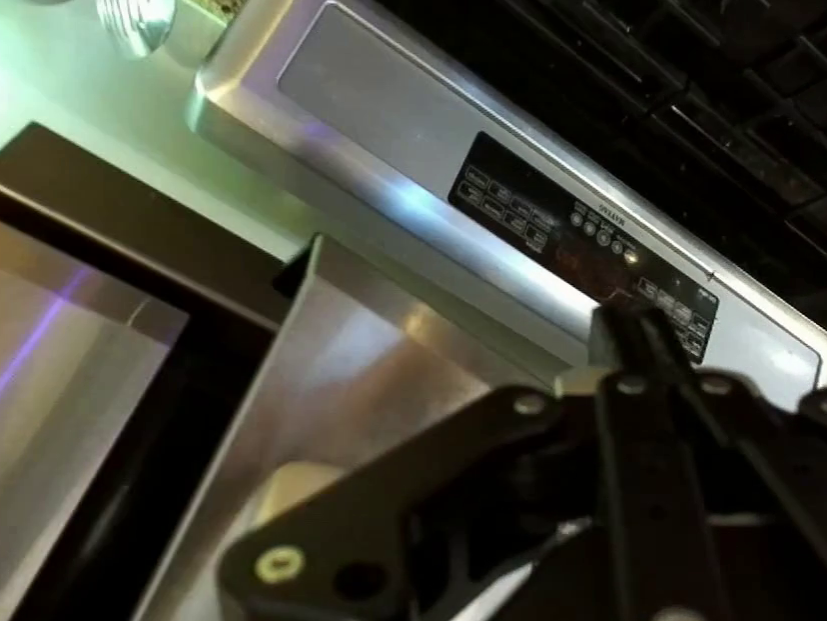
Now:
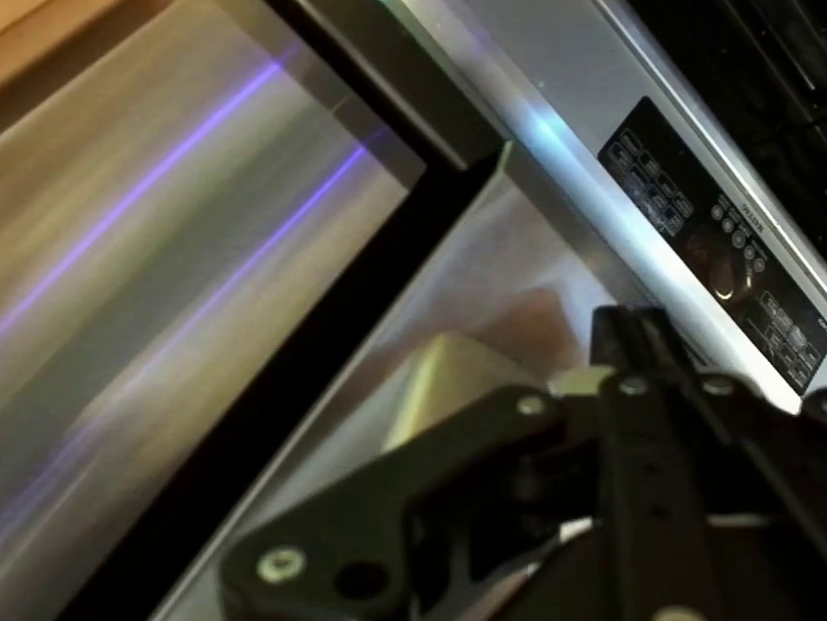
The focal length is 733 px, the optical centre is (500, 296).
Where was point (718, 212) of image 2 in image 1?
[577, 218]
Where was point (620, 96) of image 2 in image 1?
[457, 138]
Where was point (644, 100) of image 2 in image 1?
[480, 135]
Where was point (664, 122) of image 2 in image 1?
[505, 150]
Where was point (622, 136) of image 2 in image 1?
[467, 174]
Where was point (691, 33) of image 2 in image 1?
[515, 59]
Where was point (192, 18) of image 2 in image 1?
out of view
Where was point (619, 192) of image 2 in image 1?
[477, 227]
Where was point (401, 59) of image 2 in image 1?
[153, 228]
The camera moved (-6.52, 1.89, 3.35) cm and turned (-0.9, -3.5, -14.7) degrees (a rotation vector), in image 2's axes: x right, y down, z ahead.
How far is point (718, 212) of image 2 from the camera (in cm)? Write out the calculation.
Same point in image 1: (577, 218)
Lens distortion: small
Without the rotation = (577, 218) rotated by (0.9, 3.5, 14.7) degrees = (641, 234)
Disparity in x = 641 - 718 = -77 px
Pixels from centre = 641 - 500 = 141 px
Depth = (focal length * move right - pixels from centre * move ahead) / disparity = (733 * (-6.52) - 141 * 3.35) / (-77) = (-4779.16 - 472.35) / (-77) = -5251.51 / (-77) = 68.2 cm
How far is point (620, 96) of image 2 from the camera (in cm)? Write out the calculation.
Same point in image 1: (457, 138)
Lens distortion: small
Without the rotation = (457, 138) rotated by (0.9, 3.5, 14.7) degrees = (544, 126)
Disparity in x = 544 - 620 = -76 px
Pixels from centre = 544 - 500 = 44 px
Depth = (focal length * move right - pixels from centre * move ahead) / disparity = (733 * (-6.52) - 44 * 3.35) / (-76) = (-4779.16 - 147.4) / (-76) = -4926.56 / (-76) = 64.8 cm
